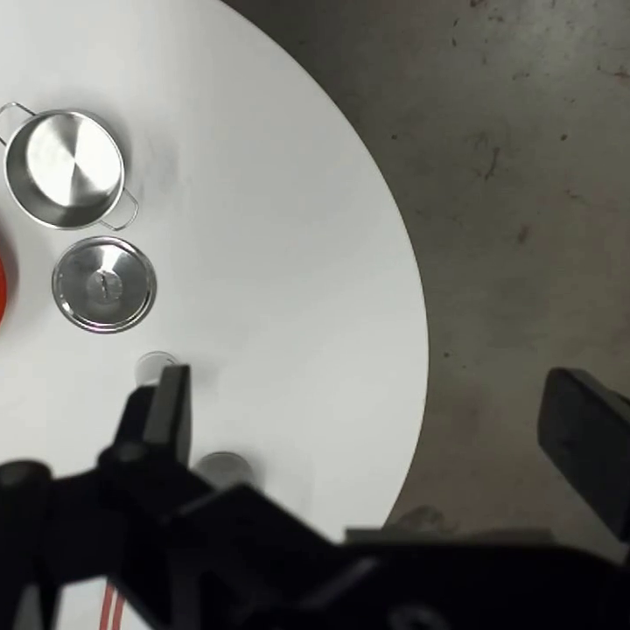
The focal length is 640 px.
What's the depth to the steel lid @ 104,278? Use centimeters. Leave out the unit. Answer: 61.9
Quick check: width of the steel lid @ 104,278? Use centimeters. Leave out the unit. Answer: 9.8
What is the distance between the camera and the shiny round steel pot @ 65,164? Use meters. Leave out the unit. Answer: 0.578
